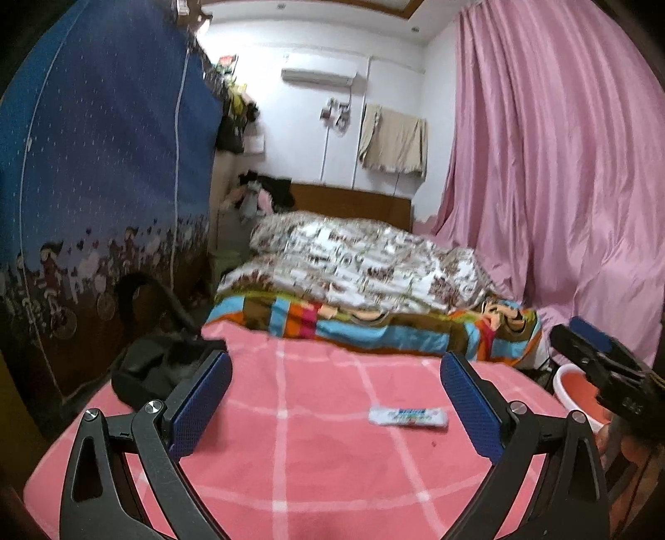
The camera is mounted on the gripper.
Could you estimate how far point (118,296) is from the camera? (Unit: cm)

63.6

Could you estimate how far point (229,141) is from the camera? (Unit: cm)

161.8

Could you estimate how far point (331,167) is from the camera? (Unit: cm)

249.7

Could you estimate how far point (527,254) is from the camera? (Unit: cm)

105.7

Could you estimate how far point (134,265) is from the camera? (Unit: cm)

72.9

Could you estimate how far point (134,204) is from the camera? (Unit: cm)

67.5

